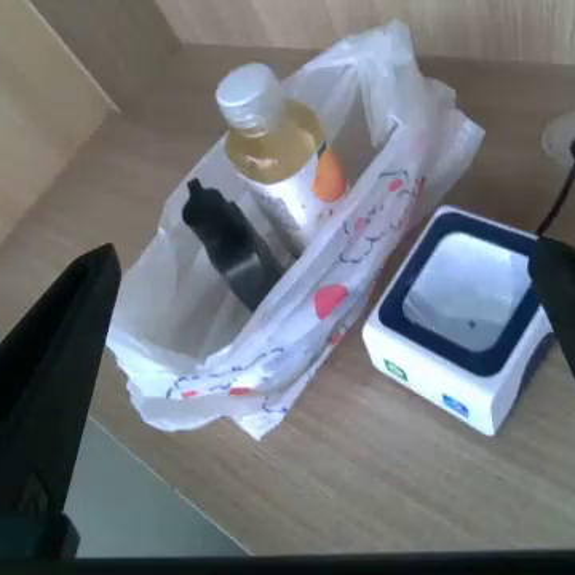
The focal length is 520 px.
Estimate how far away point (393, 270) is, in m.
0.415
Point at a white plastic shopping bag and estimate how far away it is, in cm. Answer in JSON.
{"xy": [297, 304], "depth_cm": 34.6}
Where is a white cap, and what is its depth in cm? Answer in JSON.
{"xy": [249, 96], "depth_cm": 31.7}
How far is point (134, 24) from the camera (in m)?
0.694
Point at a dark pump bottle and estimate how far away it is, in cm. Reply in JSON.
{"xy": [233, 248], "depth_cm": 35.9}
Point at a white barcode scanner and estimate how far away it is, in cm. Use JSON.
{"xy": [463, 320], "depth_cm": 30.8}
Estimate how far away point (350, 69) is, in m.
0.445
